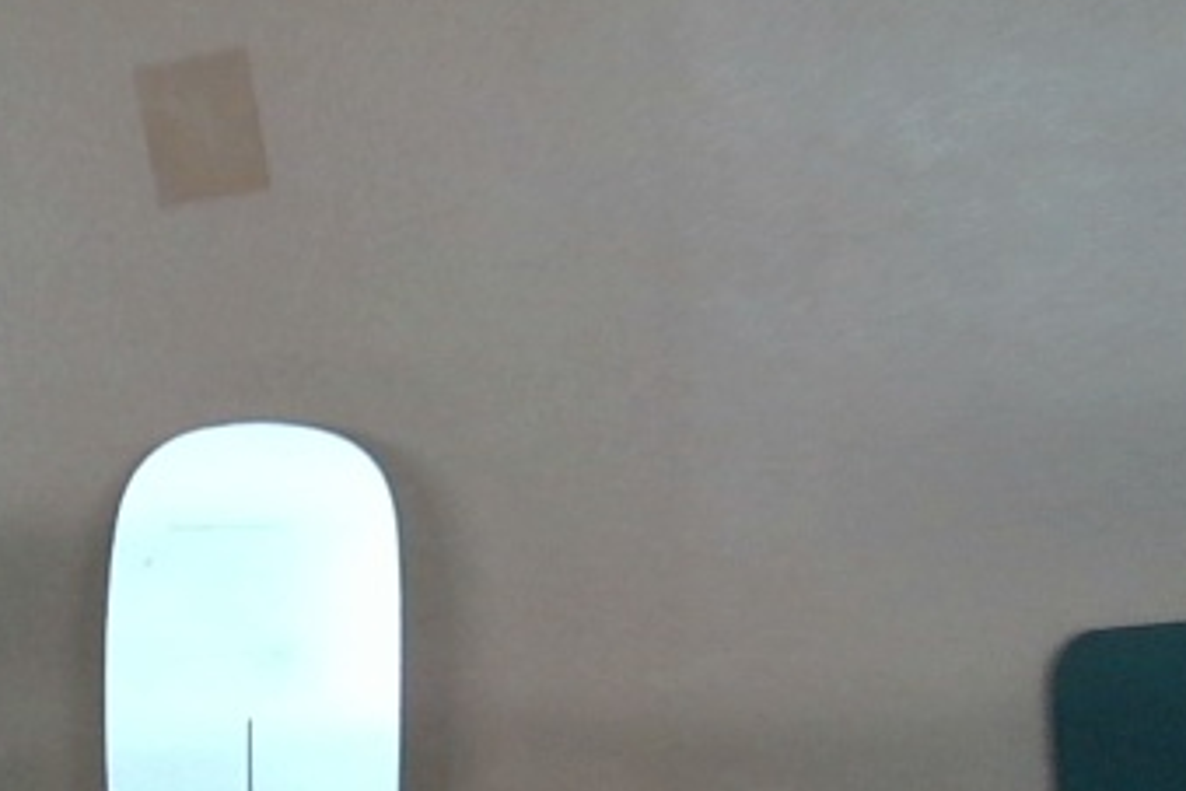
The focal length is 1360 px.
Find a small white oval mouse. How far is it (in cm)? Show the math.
Location: (253, 547)
Edges: (106, 698), (400, 698)
Size in pixels = 400 - 106 = 294 px
Physical size ≈ 5.8 cm
Depth = focal length * physical size / size in pixels = 1360 * 5.8 / 294 = 26.8 cm
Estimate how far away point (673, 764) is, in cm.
28.5
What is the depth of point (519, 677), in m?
0.28
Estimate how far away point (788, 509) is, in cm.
28.3
